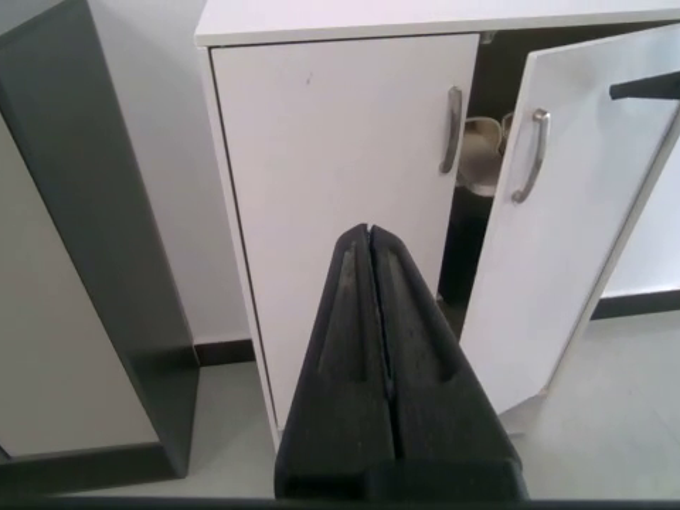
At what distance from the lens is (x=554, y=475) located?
829 mm

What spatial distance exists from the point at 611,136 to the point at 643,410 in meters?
0.691

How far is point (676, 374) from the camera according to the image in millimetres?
981

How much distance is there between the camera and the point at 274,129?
0.438 metres

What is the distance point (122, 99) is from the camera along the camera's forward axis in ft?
2.155

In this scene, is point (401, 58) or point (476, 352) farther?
point (476, 352)

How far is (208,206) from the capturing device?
782mm

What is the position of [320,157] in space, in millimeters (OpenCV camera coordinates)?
(-19, -97, 464)

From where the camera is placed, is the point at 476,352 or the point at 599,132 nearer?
the point at 599,132

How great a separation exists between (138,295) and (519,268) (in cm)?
53.7

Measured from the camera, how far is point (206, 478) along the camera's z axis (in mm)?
821

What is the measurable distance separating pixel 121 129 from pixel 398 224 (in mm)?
434

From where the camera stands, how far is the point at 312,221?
50.9cm

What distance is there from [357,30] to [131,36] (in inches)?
14.74

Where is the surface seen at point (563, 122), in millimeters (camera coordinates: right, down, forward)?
(224, -133, 465)

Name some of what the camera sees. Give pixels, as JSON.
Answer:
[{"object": "beige slipper", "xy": [489, 138]}]

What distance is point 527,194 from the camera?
1.650ft

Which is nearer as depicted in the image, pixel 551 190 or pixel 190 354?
pixel 551 190
